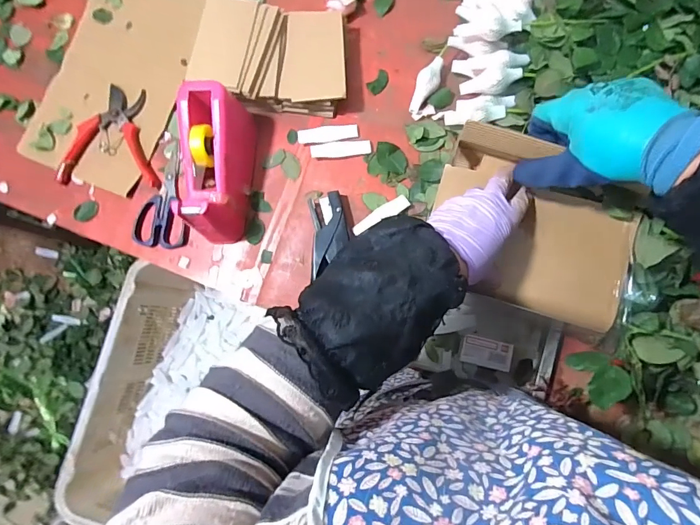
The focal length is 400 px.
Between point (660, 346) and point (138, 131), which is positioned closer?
point (660, 346)

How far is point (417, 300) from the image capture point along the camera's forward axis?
0.962 feet

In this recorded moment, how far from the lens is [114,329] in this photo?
105.5cm

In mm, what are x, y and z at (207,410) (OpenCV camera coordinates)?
(-93, 97, 270)

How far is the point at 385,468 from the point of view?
233 mm

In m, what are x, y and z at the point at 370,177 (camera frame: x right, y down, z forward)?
(0.032, -0.127, 0.599)

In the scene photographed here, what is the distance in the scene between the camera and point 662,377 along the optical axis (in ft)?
1.437

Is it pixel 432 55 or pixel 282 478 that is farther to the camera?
pixel 432 55

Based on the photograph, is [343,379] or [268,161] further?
[268,161]

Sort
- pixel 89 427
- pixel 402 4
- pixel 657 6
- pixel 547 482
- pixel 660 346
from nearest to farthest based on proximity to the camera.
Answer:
pixel 547 482 < pixel 660 346 < pixel 657 6 < pixel 402 4 < pixel 89 427

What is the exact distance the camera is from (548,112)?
0.352 meters

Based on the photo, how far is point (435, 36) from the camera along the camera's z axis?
61.3 centimetres

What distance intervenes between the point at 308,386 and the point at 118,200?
1.682 feet

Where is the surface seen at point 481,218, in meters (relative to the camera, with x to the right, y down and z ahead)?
(0.118, -0.039, 0.354)

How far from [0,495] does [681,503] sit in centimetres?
191.3

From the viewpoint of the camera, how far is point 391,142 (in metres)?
0.600

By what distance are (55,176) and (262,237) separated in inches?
13.41

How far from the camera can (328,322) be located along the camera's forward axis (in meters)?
0.289

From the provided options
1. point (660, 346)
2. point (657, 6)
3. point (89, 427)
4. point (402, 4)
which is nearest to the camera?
point (660, 346)

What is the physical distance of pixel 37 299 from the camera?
1.449 m

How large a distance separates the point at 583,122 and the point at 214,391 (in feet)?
1.164

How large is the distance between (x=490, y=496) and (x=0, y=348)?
1.742 meters

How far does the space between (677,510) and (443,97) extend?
0.549 m
